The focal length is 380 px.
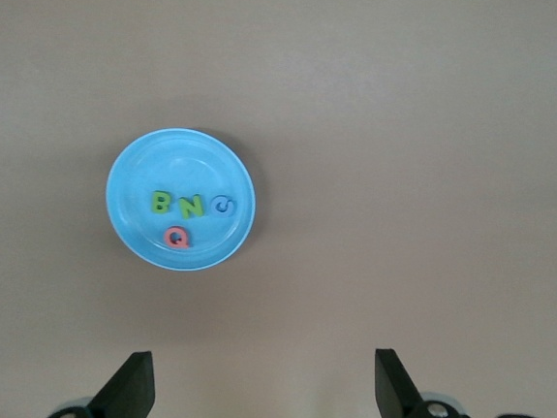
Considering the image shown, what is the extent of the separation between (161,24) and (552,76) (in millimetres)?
519

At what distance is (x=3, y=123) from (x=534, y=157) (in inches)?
28.77

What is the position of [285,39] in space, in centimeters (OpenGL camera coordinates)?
(0.9, 21.6, -48.3)

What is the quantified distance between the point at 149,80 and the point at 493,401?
75.3 cm

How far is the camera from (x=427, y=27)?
480 millimetres

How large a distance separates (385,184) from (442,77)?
16.0 cm

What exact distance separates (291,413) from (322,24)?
0.60 metres

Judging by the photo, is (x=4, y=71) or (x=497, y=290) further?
(x=497, y=290)

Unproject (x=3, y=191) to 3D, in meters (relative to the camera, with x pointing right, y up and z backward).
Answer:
(-0.383, 0.024, -0.529)

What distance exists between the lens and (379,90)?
49.9 cm

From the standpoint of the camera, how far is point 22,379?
1.990 feet

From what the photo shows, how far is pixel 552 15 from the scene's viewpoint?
0.48 meters

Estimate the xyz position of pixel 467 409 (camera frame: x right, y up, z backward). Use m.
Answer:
(0.332, -0.353, -0.634)

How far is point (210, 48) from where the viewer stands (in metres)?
0.48

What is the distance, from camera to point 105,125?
50.8cm

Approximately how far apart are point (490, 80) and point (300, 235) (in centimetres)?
33.2

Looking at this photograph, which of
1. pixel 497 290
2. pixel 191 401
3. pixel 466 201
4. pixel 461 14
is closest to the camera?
pixel 461 14

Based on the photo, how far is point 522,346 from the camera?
0.60m

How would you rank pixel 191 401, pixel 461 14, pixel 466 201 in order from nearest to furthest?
pixel 461 14 < pixel 466 201 < pixel 191 401

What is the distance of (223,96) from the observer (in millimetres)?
500

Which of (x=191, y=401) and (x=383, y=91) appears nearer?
(x=383, y=91)

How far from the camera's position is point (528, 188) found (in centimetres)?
53.4

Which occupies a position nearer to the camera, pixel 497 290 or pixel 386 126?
pixel 386 126
